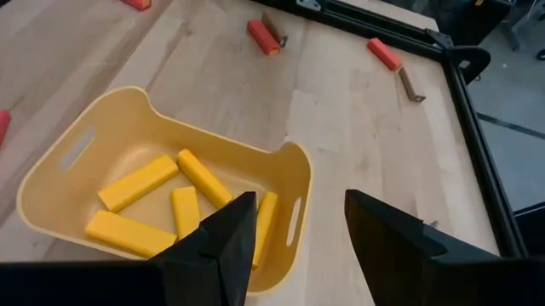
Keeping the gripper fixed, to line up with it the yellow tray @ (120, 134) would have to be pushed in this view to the right.
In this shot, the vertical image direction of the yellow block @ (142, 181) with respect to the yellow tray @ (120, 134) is down.
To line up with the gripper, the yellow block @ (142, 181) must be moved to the right in this image.
